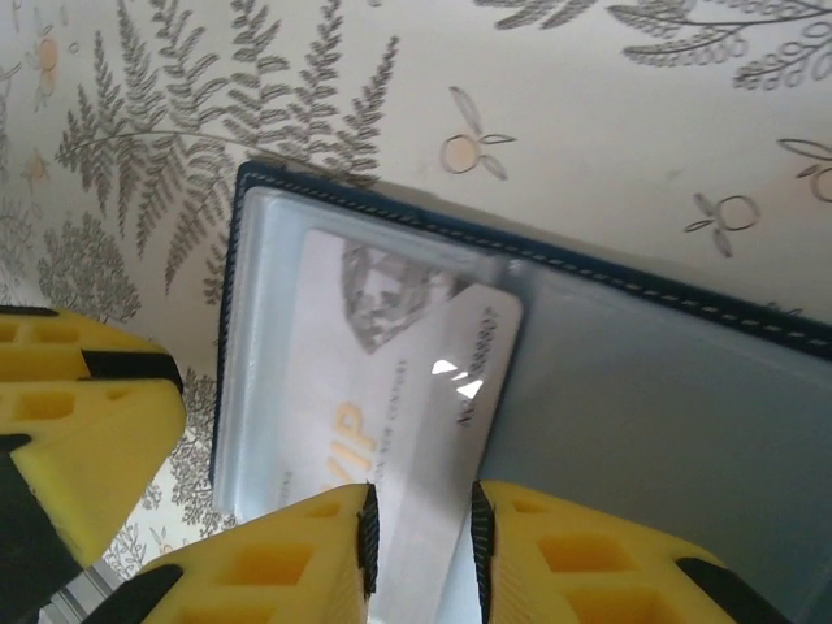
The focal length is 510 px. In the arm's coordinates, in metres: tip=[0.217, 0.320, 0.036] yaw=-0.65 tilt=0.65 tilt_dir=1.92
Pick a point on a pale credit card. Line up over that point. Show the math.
Pale credit card: at (416, 377)
Spot straight below the gripper: (462, 477)
Gap right in the picture ≈ -0.010 m
Gap up in the picture ≈ 0.020 m
Picture right, in the arm's axes = (cos(yaw), sin(yaw)) = (cos(-0.65), sin(-0.65)) = (0.796, -0.605)
Picture up, in the arm's axes = (-sin(yaw), cos(yaw)) = (0.605, 0.796)
Move = gap right · picture right + gap up · picture up = -0.010 · (0.796, -0.605) + 0.020 · (0.605, 0.796) = (0.004, 0.022) m
New position = tip + move = (0.217, 0.320) + (0.004, 0.022) = (0.221, 0.342) m
Length of the move = √(0.004² + 0.022²) = 0.022 m
Lined up to begin with (within 0.02 m)? 0.022 ≥ 0.02, so no
